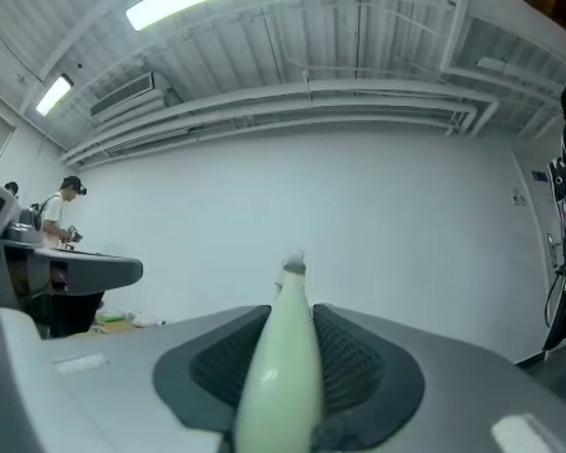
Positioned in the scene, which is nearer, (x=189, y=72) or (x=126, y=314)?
(x=126, y=314)

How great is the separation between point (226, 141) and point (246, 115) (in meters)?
0.38

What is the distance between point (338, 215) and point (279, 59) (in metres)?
1.44

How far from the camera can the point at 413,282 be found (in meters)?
1.14

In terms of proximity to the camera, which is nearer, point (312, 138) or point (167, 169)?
point (312, 138)

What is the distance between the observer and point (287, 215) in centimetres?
150.0

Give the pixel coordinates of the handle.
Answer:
(279, 400)

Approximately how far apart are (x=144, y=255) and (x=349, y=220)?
6.276ft

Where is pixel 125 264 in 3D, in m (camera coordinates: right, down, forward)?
(-0.127, 0.033, 0.131)

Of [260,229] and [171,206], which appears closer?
[260,229]

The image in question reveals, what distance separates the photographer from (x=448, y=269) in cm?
109.5

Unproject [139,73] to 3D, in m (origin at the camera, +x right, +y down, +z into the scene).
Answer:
(-1.532, -1.551, 1.381)

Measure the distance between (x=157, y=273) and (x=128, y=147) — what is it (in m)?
1.96

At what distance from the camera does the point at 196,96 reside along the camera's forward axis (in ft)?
5.70

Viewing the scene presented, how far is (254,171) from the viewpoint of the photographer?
1.71 m

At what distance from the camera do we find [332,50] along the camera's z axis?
46.25 inches

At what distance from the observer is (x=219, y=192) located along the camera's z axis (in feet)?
5.62

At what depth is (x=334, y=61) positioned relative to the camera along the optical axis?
4.165 ft
